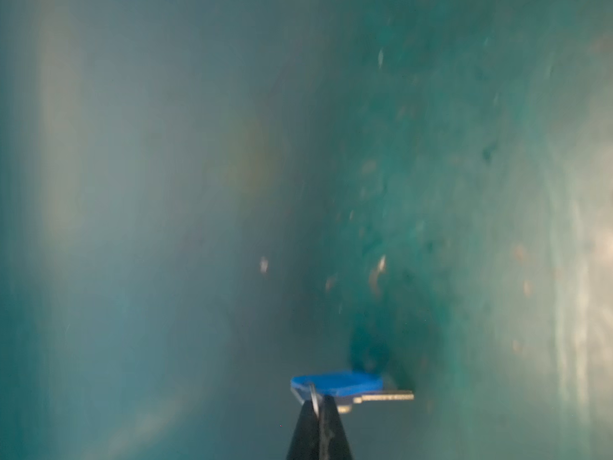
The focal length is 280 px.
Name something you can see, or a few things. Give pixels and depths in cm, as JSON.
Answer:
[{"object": "keys", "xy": [337, 384], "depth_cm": 11.8}]

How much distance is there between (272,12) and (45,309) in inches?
12.33

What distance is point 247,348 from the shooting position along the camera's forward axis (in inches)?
6.21

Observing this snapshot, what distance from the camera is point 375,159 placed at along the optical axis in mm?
118

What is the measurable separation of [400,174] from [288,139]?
5.5 cm

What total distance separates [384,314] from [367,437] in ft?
0.192

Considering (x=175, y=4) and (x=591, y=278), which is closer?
(x=591, y=278)

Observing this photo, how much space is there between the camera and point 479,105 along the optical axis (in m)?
0.100

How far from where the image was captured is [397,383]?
119 mm

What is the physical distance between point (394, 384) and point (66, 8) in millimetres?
300

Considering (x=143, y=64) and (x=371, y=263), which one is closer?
(x=371, y=263)

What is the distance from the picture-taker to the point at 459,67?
0.102 metres

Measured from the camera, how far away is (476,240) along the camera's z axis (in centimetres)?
10.2

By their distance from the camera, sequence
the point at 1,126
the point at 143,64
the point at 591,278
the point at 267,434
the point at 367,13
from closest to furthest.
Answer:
the point at 591,278 → the point at 367,13 → the point at 267,434 → the point at 143,64 → the point at 1,126

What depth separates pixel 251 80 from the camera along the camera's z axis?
0.144m

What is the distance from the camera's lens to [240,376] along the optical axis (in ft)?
0.533

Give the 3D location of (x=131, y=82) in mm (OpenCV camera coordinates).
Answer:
(-108, -84, 185)

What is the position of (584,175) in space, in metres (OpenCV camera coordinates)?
(0.088, -0.016, 0.087)
